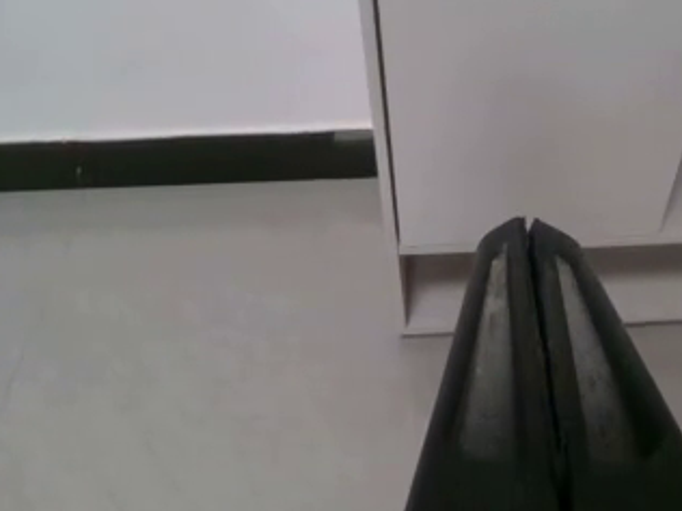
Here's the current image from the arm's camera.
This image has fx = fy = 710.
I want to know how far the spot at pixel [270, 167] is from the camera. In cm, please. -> around 79.2 centimetres
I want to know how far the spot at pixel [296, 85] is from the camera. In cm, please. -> around 72.6 centimetres
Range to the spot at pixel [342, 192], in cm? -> around 78.1 centimetres
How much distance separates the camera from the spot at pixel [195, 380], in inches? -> around 26.2 inches
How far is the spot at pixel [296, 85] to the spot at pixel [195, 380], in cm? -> around 30.4 centimetres
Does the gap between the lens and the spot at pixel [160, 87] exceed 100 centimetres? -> no
